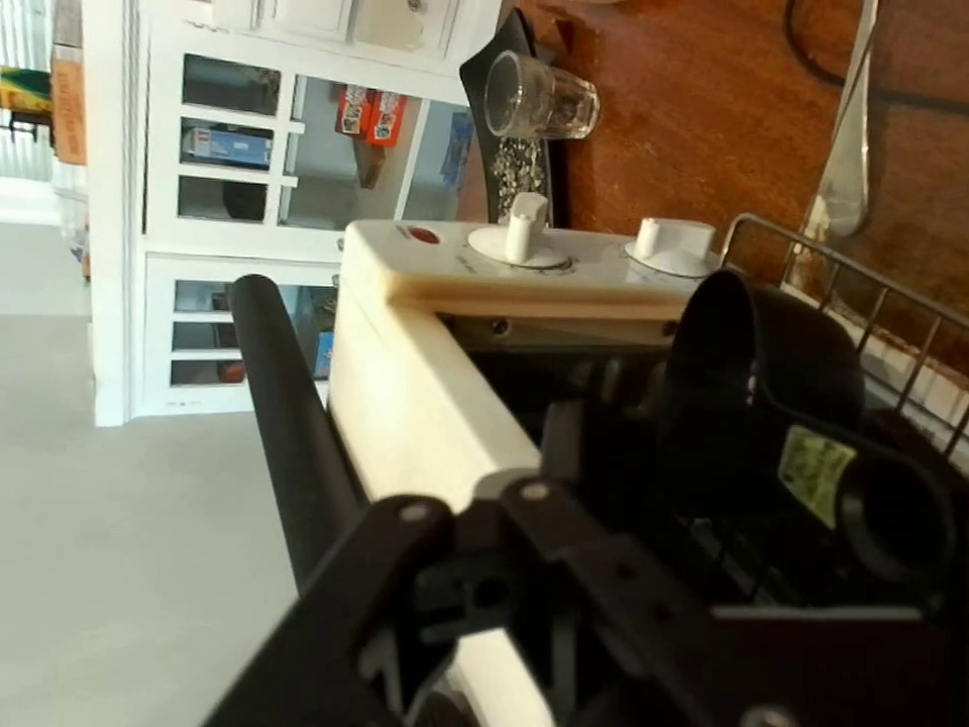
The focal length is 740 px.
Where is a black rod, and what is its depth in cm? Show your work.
Pixel: (283, 414)
Edges: (261, 437), (330, 421)
Apparent size = √((330 − 261)² + (437 − 421)²) = 71 px
Real size ≈ 2.4 cm
Distance from the camera = focal length × real size / apparent size = 740 × 2.4 / 71 = 25.0 cm
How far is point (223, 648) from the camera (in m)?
1.422
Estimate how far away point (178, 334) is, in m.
1.746
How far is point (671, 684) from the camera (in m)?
0.073
